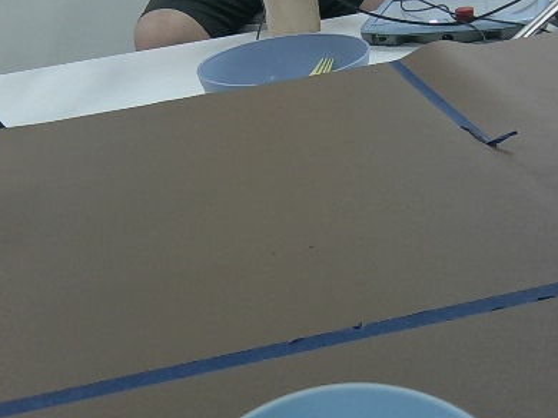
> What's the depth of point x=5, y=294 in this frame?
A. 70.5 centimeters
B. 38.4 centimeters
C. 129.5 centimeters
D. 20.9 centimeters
B
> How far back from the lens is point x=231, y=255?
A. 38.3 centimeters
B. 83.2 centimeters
A
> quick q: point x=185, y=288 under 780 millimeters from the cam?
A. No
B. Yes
B
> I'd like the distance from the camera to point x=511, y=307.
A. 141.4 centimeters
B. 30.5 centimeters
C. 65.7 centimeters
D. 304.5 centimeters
B
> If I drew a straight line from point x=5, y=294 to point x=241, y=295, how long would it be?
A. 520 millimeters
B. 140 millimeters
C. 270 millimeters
B
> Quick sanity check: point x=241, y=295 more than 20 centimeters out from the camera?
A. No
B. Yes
B
